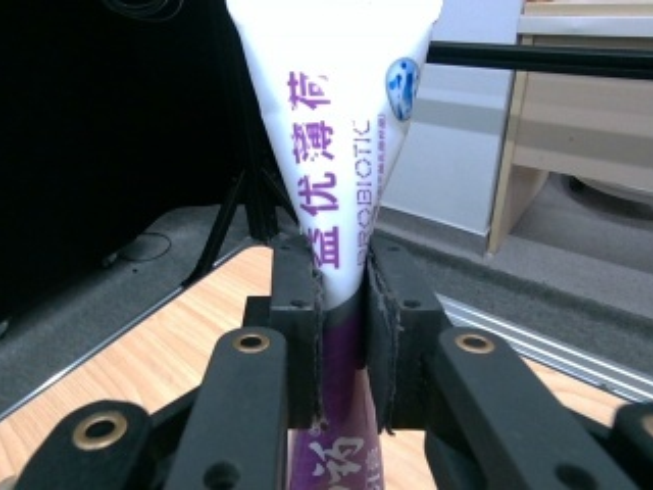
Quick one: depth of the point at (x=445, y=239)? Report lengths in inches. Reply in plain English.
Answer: The depth of the point at (x=445, y=239) is 61.4 inches.
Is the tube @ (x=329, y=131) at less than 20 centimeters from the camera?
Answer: Yes.
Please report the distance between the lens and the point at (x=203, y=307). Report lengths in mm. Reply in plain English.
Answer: The distance from the camera to the point at (x=203, y=307) is 496 millimeters.
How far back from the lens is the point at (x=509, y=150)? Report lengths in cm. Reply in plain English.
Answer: The point at (x=509, y=150) has a depth from the camera of 128.7 centimeters.
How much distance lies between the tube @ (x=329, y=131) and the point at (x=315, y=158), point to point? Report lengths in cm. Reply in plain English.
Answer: The segment joining the tube @ (x=329, y=131) and the point at (x=315, y=158) has a length of 0.6 centimeters.
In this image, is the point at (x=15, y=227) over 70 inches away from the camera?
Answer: No.
